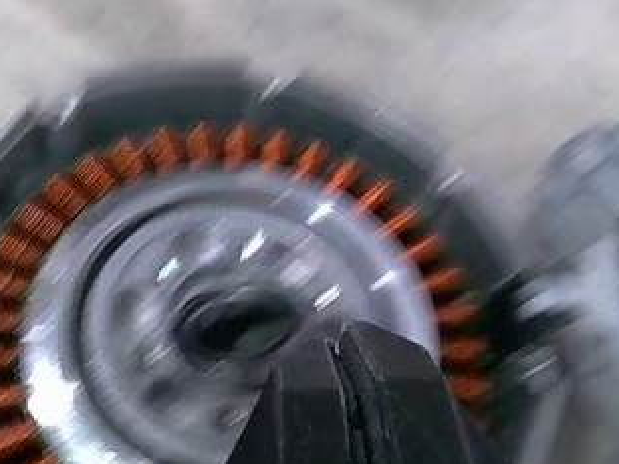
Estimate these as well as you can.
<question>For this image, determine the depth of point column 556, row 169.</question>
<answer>about 14.3 cm</answer>
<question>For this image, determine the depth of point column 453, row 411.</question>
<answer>about 7.4 cm</answer>
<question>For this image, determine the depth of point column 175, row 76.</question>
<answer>about 13.2 cm</answer>
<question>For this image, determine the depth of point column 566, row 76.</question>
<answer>about 19.5 cm</answer>
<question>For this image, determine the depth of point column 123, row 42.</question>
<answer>about 17.1 cm</answer>
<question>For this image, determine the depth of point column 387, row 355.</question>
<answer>about 8.5 cm</answer>
